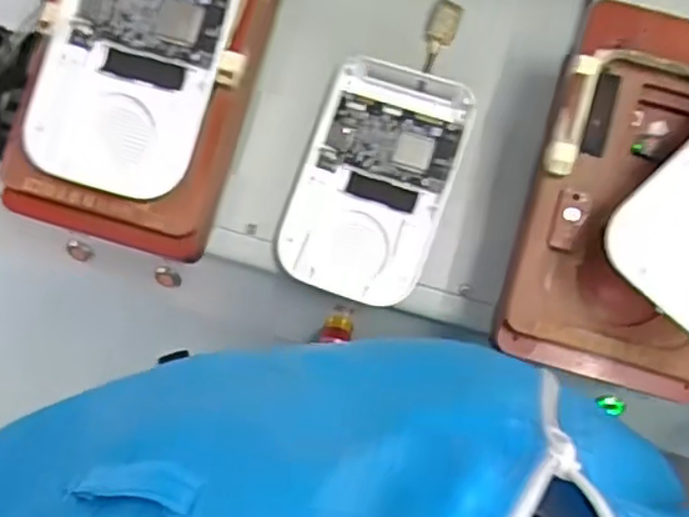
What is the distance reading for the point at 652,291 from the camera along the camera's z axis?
0.374 m

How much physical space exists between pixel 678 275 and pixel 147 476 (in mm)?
287

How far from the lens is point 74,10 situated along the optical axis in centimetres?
44.1

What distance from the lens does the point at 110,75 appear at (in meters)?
0.442

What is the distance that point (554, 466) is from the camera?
23.7 cm

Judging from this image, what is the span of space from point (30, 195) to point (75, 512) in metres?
0.295

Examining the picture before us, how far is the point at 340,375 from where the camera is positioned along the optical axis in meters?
0.307

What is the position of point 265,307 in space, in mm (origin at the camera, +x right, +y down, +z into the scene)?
(-60, 38, 559)

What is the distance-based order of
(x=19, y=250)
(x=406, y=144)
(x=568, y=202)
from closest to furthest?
1. (x=568, y=202)
2. (x=406, y=144)
3. (x=19, y=250)

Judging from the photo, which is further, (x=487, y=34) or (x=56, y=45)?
(x=487, y=34)

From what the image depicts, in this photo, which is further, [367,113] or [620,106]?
[367,113]

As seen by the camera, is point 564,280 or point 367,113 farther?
point 367,113

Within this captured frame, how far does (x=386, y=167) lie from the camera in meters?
0.511

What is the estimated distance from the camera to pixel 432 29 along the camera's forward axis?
53.4cm

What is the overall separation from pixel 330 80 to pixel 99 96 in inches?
6.44

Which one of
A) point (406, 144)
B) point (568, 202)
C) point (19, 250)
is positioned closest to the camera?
point (568, 202)

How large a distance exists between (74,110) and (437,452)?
0.320 metres

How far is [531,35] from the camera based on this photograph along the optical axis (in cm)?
52.6

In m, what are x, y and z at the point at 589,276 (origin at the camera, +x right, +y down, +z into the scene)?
(0.146, 0.011, 0.437)

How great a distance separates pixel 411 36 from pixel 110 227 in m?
0.255

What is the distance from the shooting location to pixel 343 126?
518mm

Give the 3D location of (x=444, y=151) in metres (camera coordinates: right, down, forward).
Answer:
(0.070, -0.074, 0.510)

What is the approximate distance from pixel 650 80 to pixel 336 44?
0.705ft
